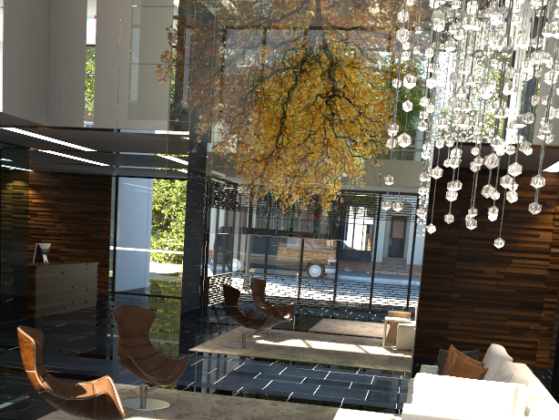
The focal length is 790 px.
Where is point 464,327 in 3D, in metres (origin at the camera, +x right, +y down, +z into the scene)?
(2.75, 1.74, 11.70)

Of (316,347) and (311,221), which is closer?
(311,221)

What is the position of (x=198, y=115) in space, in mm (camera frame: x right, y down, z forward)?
(-860, -960, 8568)

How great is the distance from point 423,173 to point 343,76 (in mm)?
5198

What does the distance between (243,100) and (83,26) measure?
257cm

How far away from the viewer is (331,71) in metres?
8.33

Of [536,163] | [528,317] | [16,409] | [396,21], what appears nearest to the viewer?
[16,409]

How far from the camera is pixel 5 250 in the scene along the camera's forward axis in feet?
40.4

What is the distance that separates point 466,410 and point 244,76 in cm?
473

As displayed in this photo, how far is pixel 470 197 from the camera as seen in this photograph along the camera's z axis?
1180cm

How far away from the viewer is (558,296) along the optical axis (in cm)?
896

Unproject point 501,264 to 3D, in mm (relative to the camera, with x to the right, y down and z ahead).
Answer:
(3223, 812, 11669)

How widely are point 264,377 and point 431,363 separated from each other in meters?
3.08

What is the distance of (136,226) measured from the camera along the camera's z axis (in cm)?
1918

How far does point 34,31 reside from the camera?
952 centimetres

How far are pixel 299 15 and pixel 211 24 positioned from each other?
0.90 meters

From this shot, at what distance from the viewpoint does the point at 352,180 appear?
8251 mm

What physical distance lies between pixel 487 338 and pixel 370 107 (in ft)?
16.3

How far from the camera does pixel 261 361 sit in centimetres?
927

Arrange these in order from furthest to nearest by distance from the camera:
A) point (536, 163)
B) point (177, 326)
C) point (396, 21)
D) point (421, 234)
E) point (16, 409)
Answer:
point (177, 326)
point (536, 163)
point (421, 234)
point (396, 21)
point (16, 409)

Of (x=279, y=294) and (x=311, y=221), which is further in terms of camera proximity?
(x=279, y=294)

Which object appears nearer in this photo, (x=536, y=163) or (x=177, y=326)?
(x=536, y=163)

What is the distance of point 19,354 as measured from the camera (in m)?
9.54
